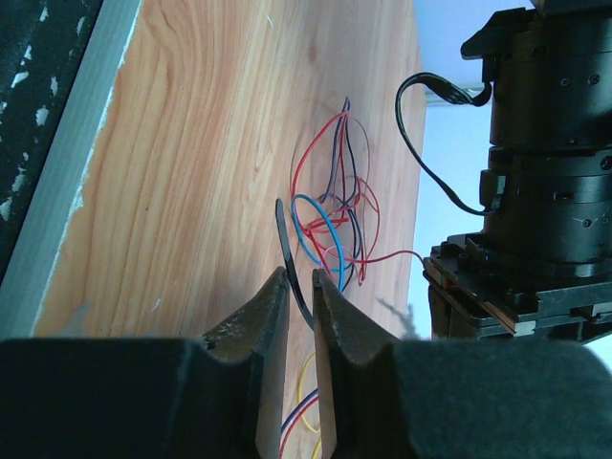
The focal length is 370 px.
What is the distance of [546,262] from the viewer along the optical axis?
167mm

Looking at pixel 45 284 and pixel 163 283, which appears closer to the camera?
pixel 45 284

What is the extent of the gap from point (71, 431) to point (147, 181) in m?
0.099

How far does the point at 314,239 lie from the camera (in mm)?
228

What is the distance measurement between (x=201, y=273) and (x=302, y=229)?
9.4 cm

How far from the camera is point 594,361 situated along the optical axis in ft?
0.104

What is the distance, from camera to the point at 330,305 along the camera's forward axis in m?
0.100

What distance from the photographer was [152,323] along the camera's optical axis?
122 mm

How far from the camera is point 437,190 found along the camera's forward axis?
31.31 inches

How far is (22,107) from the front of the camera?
3.37 inches

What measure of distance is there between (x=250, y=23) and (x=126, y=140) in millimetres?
90

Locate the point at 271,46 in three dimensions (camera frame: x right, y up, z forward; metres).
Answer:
(-0.016, 0.089, 0.183)

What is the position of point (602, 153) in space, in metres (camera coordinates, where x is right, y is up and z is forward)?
(0.122, 0.030, 0.150)

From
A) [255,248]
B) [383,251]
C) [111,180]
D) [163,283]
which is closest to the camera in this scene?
[111,180]

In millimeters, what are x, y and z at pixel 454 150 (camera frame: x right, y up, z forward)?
(333, 168, 814)

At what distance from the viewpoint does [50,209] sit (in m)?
0.091

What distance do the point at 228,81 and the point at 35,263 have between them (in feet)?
0.329

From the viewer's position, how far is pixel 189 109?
0.133 metres

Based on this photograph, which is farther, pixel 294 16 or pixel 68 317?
pixel 294 16

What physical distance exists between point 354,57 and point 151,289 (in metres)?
0.269

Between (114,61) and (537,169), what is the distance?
0.545ft

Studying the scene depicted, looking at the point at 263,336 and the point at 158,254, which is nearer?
the point at 263,336

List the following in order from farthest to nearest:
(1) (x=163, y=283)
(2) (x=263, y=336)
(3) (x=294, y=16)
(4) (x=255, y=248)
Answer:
(3) (x=294, y=16) > (4) (x=255, y=248) > (1) (x=163, y=283) > (2) (x=263, y=336)
